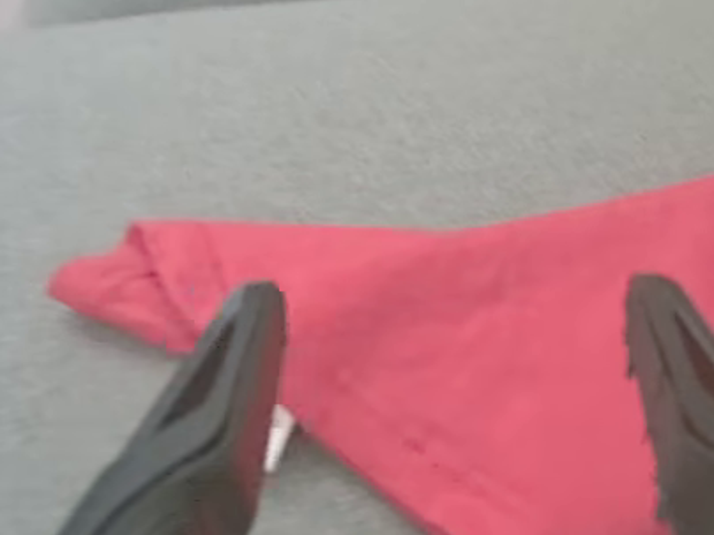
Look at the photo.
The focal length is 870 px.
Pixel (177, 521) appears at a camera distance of 0.08 metres.
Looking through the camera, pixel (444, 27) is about 0.40 metres away.
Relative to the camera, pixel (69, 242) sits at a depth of 0.28 metres.
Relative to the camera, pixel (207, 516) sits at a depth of 0.08 metres.
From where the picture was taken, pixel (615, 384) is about 0.21 metres away.
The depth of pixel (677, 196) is 0.24 metres.
